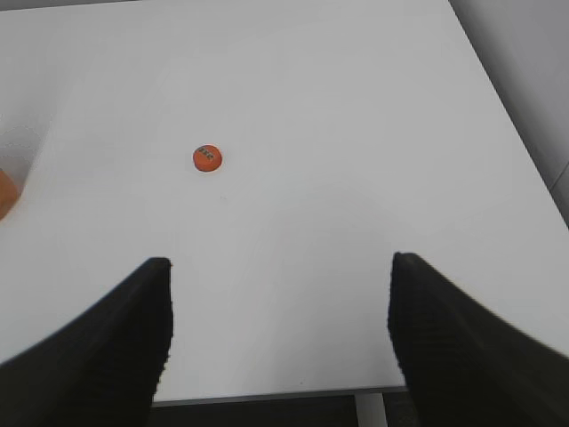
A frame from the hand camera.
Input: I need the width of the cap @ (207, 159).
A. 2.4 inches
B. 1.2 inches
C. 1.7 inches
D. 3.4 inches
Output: B
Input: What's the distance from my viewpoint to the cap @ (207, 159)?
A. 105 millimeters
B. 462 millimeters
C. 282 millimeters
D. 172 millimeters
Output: B
